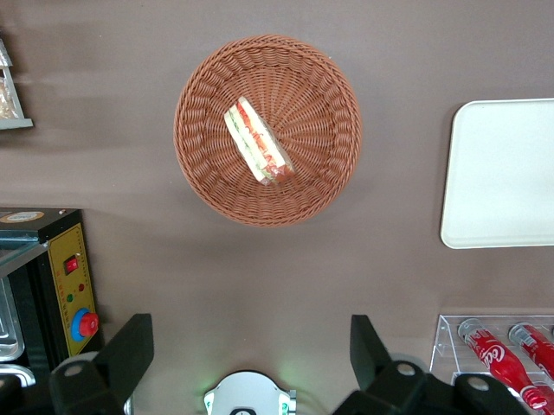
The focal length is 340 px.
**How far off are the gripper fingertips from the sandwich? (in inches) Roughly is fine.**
Approximately 14 inches.

